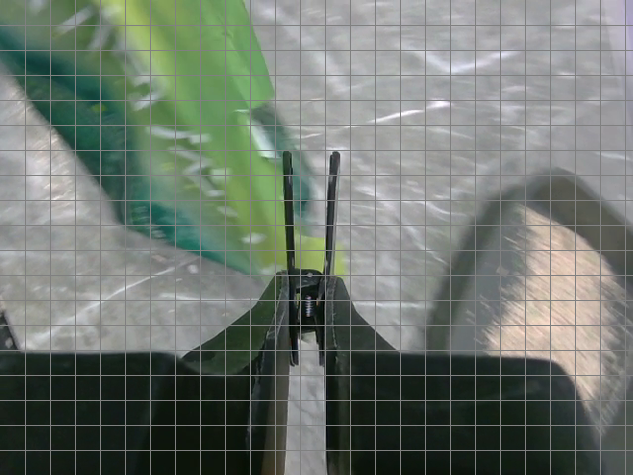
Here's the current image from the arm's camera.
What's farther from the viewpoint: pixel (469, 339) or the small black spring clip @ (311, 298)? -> Pixel (469, 339) is the farther one.
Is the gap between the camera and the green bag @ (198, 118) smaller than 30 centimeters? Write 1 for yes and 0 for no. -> 1
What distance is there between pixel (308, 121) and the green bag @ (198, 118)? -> I'd say 21.4 centimeters.
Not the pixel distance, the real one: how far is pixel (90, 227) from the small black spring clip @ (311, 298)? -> Estimated: 24.2 centimeters.
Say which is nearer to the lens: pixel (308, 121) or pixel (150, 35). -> pixel (150, 35)
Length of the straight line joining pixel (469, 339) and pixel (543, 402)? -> Roughly 42.9 centimeters in a straight line.
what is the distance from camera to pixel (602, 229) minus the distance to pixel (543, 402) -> 41.1 centimeters.
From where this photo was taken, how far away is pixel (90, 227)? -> It's roughly 29.8 centimeters from the lens.
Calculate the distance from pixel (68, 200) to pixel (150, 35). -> roughly 20.6 centimeters
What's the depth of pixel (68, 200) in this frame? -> 29.2 centimeters.
